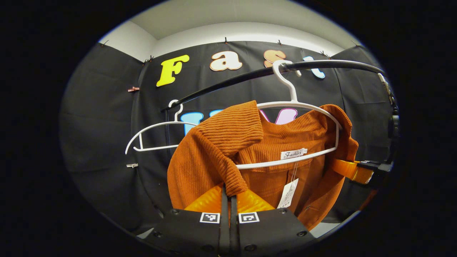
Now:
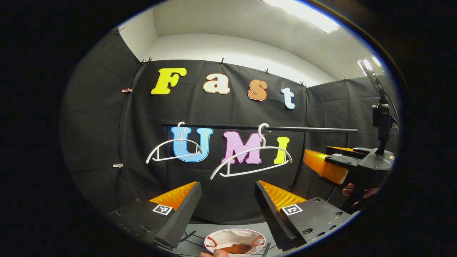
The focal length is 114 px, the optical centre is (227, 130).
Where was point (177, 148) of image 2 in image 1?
hidden
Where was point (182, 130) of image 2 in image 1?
[192, 116]
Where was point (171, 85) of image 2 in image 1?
[175, 73]
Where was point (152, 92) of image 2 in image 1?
[157, 84]
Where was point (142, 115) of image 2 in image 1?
[151, 110]
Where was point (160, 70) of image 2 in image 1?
[162, 63]
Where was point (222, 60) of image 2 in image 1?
[226, 39]
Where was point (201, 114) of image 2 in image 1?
[213, 95]
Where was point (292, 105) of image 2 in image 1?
[322, 74]
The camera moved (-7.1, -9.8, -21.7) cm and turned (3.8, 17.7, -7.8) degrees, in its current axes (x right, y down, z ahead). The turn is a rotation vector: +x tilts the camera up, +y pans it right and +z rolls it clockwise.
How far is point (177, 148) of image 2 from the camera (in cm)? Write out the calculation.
Match in image 1: hidden, so can't triangulate
Depth by eye ≈ 80.7 cm
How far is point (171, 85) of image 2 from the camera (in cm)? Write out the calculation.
Match in image 1: (175, 73)
Lens distortion: too large to triangulate
Depth by eye ≈ 86.0 cm
